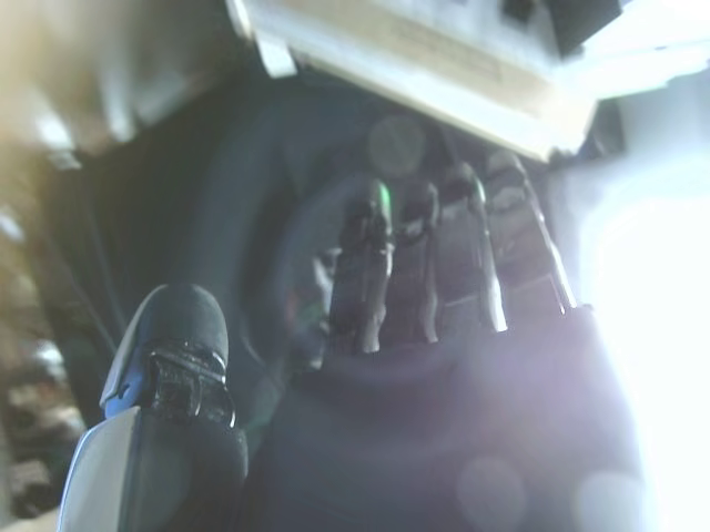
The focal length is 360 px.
Okay, how far behind the point at (622, 216) does the point at (580, 259) sit?

roughly 72 millimeters

I'd like the distance from the camera to the point at (624, 307).

roughly 431 millimeters

How far is the point at (580, 259) located from the point at (624, 307)?

roughly 75 millimeters

What's the depth to the point at (609, 251)?

roughly 423 millimeters

How far does the point at (636, 302) lie from the point of view of this shot?

roughly 415 millimeters

Estimate how far the point at (609, 251) lies from the point at (622, 216) in the physical scene.

roughly 46 millimeters

